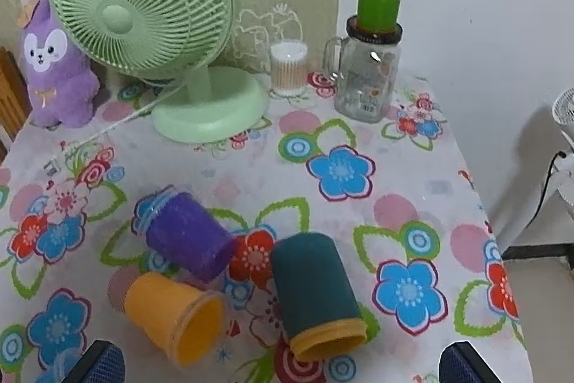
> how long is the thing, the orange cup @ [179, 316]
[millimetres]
91 mm
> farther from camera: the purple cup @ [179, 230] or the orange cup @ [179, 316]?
the purple cup
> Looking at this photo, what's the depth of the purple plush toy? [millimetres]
471 mm
